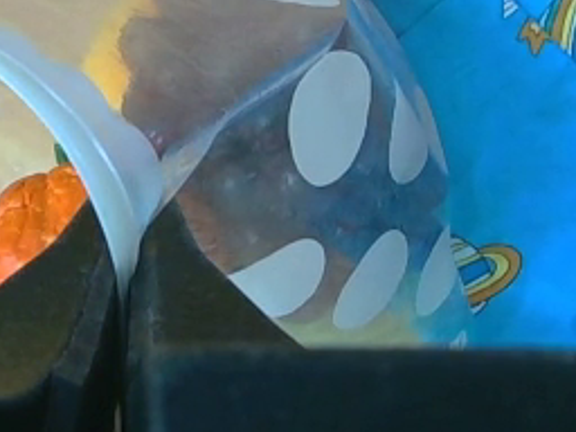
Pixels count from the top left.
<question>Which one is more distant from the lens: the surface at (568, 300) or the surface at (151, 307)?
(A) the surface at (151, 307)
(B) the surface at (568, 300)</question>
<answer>B</answer>
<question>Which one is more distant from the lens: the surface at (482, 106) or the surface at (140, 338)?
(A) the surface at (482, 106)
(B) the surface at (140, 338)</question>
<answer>A</answer>
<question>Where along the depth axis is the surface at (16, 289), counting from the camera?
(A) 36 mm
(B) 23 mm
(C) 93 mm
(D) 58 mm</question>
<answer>C</answer>
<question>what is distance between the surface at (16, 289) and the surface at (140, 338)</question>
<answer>20 mm</answer>
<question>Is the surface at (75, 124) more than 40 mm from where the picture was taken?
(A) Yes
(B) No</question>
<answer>A</answer>
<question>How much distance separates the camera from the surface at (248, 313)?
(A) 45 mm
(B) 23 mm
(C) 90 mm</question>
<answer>C</answer>
